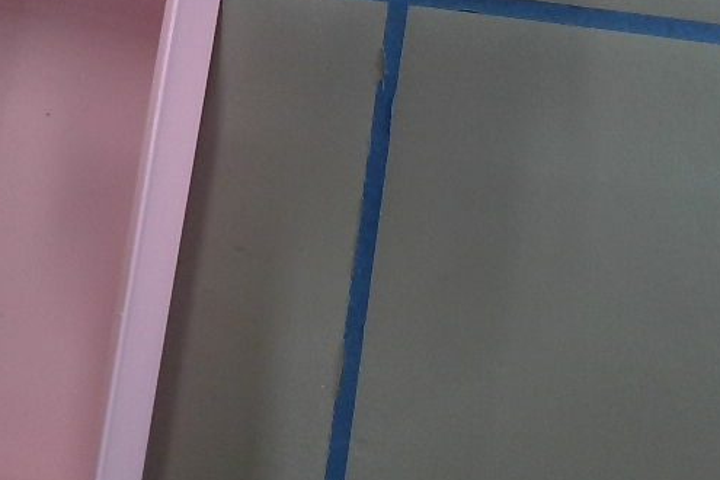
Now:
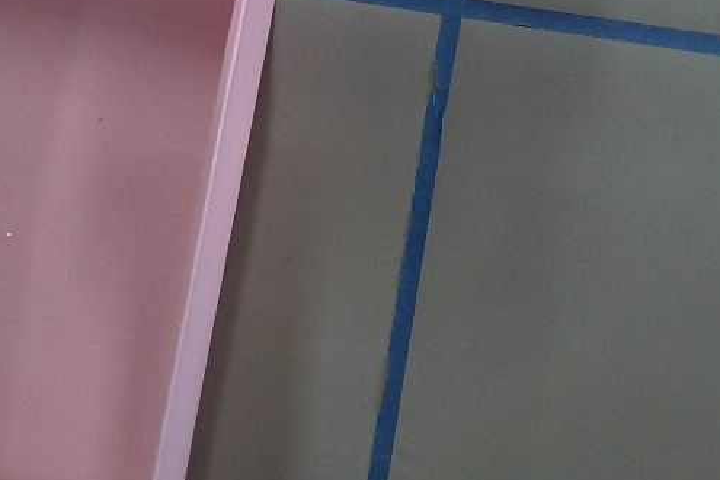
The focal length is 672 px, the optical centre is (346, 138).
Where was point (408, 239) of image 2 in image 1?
[360, 226]
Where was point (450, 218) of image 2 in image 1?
[401, 205]
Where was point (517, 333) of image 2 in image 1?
[470, 317]
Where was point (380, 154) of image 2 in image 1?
[330, 143]
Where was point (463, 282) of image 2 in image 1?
[416, 268]
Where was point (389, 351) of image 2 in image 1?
[344, 338]
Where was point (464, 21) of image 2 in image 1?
[411, 8]
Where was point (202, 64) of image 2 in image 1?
[150, 57]
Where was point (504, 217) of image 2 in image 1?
[454, 202]
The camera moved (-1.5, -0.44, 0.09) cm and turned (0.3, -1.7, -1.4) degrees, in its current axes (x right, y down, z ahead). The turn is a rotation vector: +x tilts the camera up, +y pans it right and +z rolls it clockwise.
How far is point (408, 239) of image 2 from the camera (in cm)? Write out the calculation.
In image 1: (360, 226)
Lens distortion: small
With the camera's turn undone = (360, 226) rotated by (-0.3, 1.7, 1.4) degrees = (378, 230)
Parallax in x = 378 − 408 = -30 px
Pixels from centre = 378 − 346 = 32 px
Depth = (focal length × move right − pixels from centre × move ahead) ÷ parallax = (672 × (-1.5) − 32 × 0.09) ÷ (-30) = (-1008 − 2.88) ÷ (-30) = -1010.88 ÷ (-30) = 33.7 cm
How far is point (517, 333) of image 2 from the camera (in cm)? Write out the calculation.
In image 1: (470, 317)
Lens distortion: small
With the camera's turn undone = (470, 317) rotated by (-0.3, 1.7, 1.4) degrees = (486, 325)
Parallax in x = 486 − 517 = -31 px
Pixels from centre = 486 − 346 = 140 px
Depth = (focal length × move right − pixels from centre × move ahead) ÷ parallax = (672 × (-1.5) − 140 × 0.09) ÷ (-31) = (-1008 − 12.6) ÷ (-31) = -1020.6 ÷ (-31) = 32.9 cm
